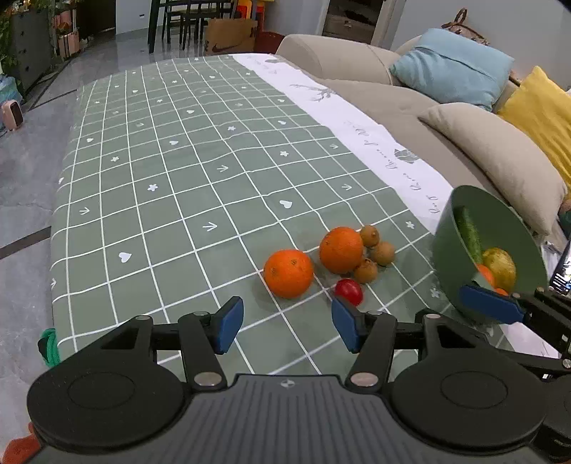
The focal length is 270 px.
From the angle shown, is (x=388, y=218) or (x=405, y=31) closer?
(x=388, y=218)

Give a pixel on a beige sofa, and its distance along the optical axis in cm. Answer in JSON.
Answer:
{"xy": [446, 150], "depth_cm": 52.6}

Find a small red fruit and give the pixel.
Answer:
[349, 291]

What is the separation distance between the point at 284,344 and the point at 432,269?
0.692 ft

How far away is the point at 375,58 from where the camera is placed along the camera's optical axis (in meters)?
0.83

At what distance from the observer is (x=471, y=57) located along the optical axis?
0.67 metres

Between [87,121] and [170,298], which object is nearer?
[170,298]

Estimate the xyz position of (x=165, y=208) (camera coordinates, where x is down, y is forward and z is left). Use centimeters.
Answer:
(-3.5, 29.1, 14.3)

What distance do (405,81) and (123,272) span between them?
1098 millimetres

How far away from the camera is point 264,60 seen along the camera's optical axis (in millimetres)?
723

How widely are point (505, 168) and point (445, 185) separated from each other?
0.20 meters

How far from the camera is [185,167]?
0.34 m

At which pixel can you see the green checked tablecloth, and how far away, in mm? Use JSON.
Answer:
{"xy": [178, 186], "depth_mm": 316}

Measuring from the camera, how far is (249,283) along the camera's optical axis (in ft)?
0.83

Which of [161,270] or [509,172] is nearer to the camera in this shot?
[161,270]

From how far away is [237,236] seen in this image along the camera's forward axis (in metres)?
0.28

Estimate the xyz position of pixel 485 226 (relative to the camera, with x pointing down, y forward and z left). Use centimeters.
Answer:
(-1.8, 32.6, -30.4)

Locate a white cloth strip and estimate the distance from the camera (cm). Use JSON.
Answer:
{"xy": [357, 129], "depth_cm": 49.5}

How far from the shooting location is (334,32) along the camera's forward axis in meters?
2.57

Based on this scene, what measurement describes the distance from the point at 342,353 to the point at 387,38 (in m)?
3.05

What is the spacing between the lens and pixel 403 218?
13.82 inches

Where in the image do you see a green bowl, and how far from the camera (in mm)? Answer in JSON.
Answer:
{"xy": [507, 221], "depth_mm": 300}
